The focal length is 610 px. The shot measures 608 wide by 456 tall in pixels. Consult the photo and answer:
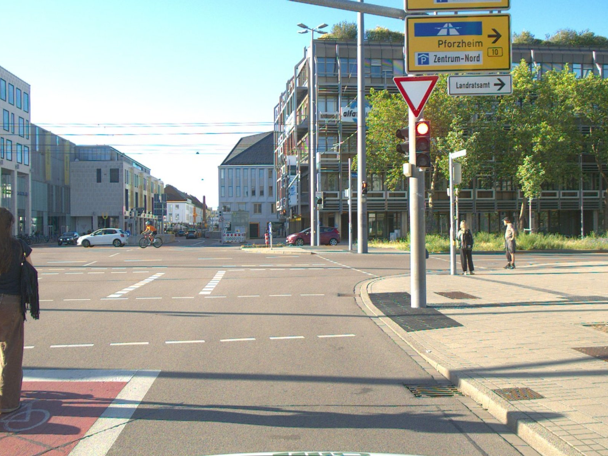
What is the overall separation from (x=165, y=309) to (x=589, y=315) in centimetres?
705

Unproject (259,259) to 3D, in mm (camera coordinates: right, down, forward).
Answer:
(-1853, 1249, 25712)

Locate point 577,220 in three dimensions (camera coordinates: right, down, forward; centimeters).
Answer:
(3283, -91, 7448)

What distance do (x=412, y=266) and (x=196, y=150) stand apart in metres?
18.8

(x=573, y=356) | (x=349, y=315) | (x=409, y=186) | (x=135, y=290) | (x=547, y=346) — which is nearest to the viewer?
(x=573, y=356)

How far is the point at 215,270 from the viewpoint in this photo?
66.6ft

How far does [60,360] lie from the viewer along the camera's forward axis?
6.79 m

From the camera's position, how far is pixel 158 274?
18.6m

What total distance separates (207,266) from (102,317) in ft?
39.8

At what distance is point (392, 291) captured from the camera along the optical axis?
1389cm

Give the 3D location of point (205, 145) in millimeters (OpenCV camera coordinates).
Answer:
(-5489, -4376, 33875)

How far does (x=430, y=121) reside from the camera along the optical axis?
2256 inches

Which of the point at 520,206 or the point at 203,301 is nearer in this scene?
the point at 203,301

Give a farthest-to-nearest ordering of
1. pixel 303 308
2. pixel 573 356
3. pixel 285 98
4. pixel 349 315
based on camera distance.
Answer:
pixel 285 98
pixel 303 308
pixel 349 315
pixel 573 356

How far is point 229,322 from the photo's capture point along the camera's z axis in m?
9.58

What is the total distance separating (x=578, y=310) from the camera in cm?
1008

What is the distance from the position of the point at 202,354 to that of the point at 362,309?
15.1 feet

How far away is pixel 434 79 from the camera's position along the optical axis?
11208mm

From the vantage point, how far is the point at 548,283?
15027mm

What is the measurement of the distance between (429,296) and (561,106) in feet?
174

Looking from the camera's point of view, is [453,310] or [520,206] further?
[520,206]

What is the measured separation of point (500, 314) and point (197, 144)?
26021mm

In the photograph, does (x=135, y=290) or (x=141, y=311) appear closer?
(x=141, y=311)
